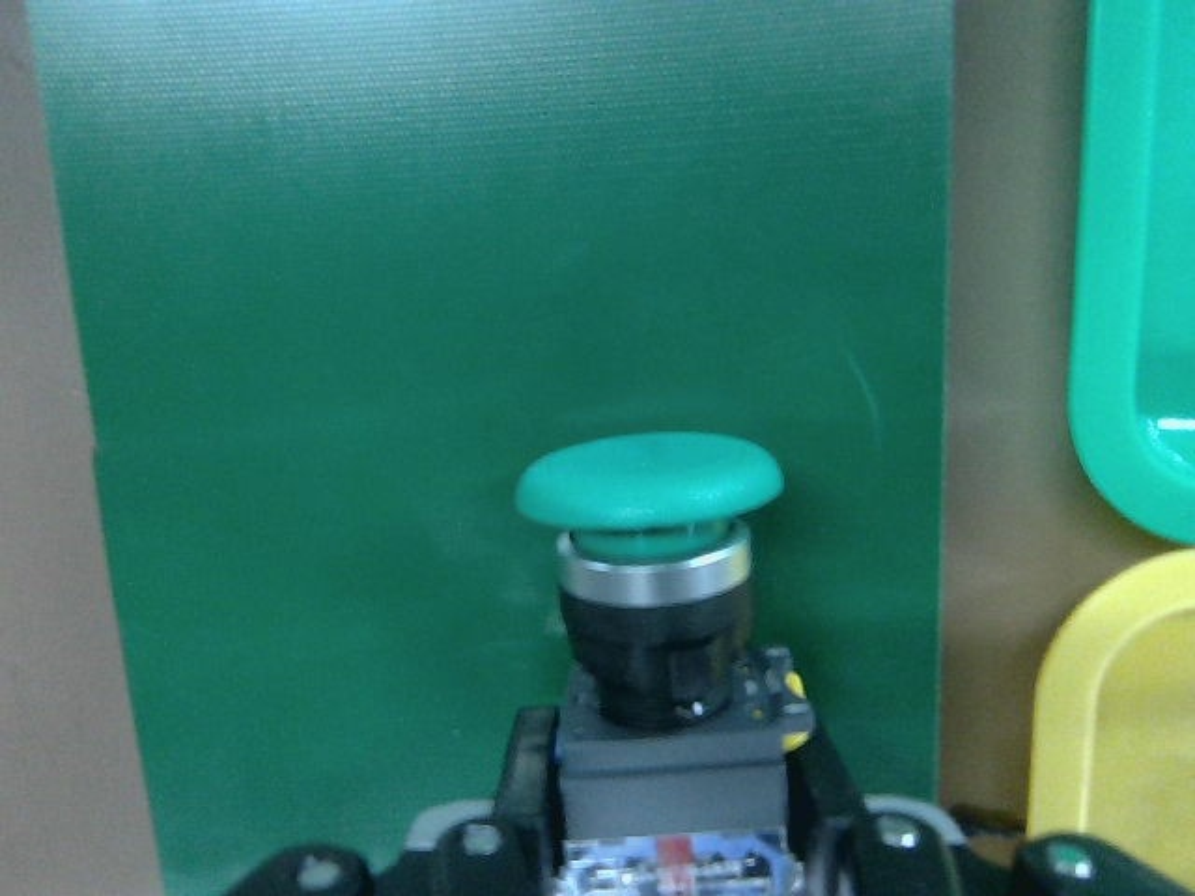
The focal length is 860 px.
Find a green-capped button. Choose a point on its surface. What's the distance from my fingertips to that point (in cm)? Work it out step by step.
Where the fingertips would meet: pixel (667, 766), depth ~ 16.0 cm
Green-capped button: pixel (648, 495), depth ~ 12.7 cm
Forward = object depth - fingertip depth = 12.7 - 16.0 = -3.3 cm
Right of the fingertips ~ -0.5 cm
Down from the fingertips ~ -5.2 cm
Distance = sqrt(forward**2 + right**2 + down**2) = sqrt((-3.3)**2 + (-0.5)**2 + (-5.2)**2) = 6.2 cm
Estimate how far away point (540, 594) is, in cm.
15.4
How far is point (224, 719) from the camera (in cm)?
15.9
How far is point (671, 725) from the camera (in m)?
0.133
